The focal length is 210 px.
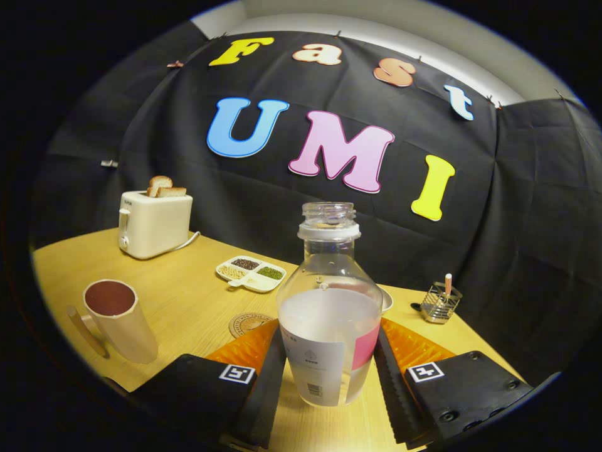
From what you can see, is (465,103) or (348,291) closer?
(348,291)

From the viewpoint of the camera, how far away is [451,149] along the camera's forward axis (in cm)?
63.7

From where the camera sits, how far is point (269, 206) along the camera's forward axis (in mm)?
724

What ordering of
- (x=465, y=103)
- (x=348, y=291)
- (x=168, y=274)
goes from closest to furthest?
(x=348, y=291)
(x=168, y=274)
(x=465, y=103)

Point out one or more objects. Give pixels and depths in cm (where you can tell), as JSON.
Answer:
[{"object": "table", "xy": [189, 301], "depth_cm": 29.6}, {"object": "cup", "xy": [117, 316]}, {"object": "round coaster", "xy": [248, 323], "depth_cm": 26.3}, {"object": "bottle", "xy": [329, 314], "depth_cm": 8.9}, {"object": "snack tray", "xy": [254, 272], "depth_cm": 42.1}]

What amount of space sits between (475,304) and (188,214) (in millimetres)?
1139

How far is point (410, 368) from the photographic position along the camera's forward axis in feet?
0.189

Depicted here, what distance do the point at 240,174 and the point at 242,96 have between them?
16.18 inches

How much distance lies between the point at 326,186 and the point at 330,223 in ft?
2.050

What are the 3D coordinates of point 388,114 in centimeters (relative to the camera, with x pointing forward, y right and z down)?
(64.6, 32.1, -51.3)

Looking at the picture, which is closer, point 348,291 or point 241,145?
point 348,291

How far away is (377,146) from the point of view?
664 mm

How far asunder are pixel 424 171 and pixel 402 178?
0.103 metres

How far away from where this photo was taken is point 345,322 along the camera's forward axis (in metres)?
0.087

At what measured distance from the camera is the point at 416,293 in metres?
0.508

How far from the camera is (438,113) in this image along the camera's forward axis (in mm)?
624

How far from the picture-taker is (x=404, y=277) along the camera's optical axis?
2.353 feet

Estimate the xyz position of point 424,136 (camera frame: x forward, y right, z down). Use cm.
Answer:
(64.3, 47.3, -42.4)
